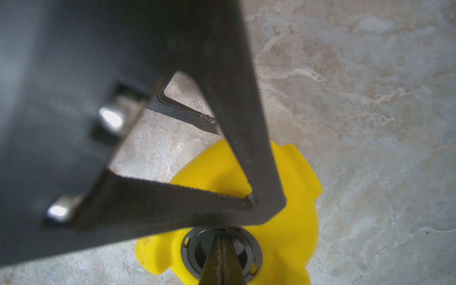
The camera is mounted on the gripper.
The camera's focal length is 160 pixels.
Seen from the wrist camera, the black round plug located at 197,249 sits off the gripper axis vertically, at 0.1 inches down.
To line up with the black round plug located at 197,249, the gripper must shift left.
